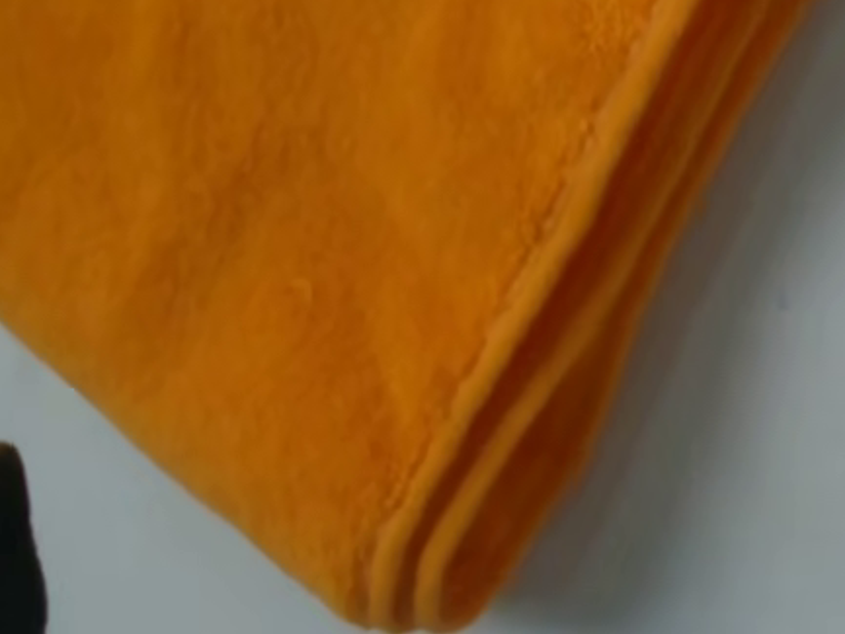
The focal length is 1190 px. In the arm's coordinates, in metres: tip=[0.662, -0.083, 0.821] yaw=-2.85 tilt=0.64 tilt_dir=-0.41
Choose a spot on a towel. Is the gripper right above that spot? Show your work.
Towel: pixel (303, 53)
Where the gripper would land: (706, 356)
Error right in the picture ≈ -0.069 m
Error up in the picture ≈ 0.051 m
Picture right, in the arm's axes = (cos(yaw), sin(yaw)) = (cos(-2.85), sin(-2.85)) = (-0.958, -0.287)
Picture up, in the arm's axes = (-sin(yaw), cos(yaw)) = (0.287, -0.958)
Move = error right × picture right + error up × picture up = -0.069 × (-0.958, -0.287) + 0.051 × (0.287, -0.958) = (0.081, -0.029) m
Target = tip + move = (0.662, -0.083) + (0.081, -0.029) = (0.743, -0.112) m
Distance to move = √(0.081² + (-0.029)²) = 0.086 m
Lined up (within 0.02 m)? 0.086 ≥ 0.02, so no
